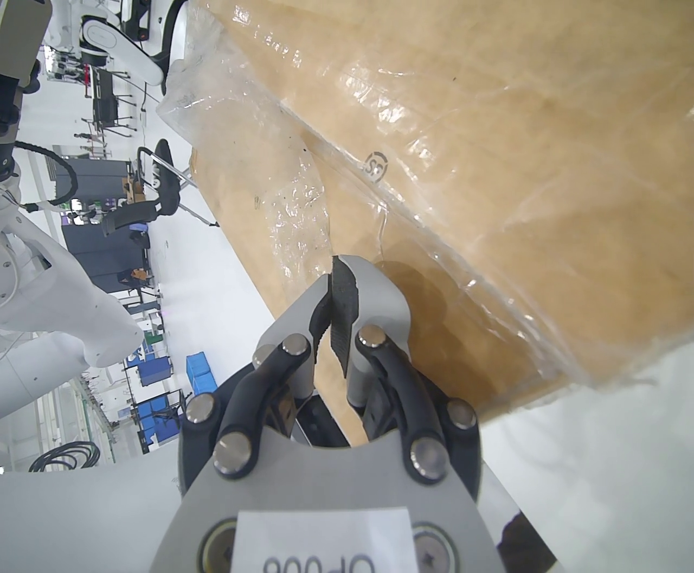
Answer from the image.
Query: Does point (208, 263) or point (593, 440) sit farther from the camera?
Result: point (208, 263)
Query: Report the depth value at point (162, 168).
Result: approximately 1.5 m
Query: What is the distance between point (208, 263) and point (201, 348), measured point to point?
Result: approximately 1.3 m
